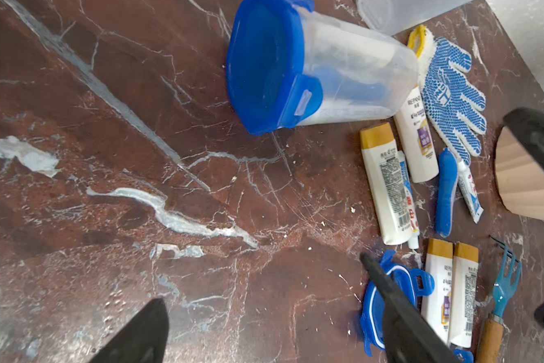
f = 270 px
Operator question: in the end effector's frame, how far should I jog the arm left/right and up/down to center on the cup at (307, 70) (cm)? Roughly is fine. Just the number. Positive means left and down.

-2, -6

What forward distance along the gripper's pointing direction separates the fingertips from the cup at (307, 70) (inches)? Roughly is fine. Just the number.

4

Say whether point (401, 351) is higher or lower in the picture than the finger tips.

lower

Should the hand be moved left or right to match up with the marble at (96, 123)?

left

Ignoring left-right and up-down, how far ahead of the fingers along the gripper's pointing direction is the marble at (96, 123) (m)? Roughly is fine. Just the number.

0.10

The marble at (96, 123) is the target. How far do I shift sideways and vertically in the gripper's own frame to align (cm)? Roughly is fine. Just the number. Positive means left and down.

11, -3

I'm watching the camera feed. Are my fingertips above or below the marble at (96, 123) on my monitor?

below

